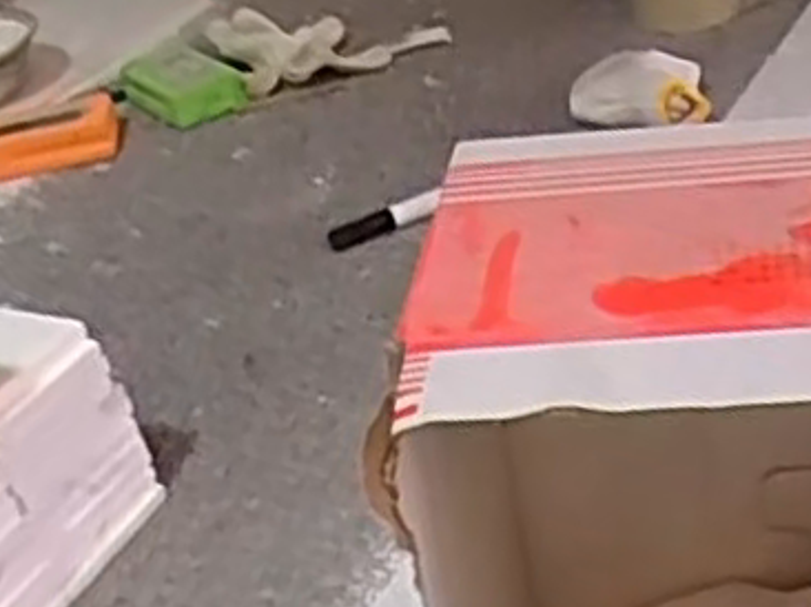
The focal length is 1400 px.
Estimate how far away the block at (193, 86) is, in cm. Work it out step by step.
Edge pixels: (132, 60), (240, 110)
True span ~ 9.6 cm
Span in pixels = sqrt((240 - 132)**2 + (110 - 60)**2) = 119 px
Distance = focal length * true span / span in pixels = 1400 * 9.6 / 119 = 112.9 cm
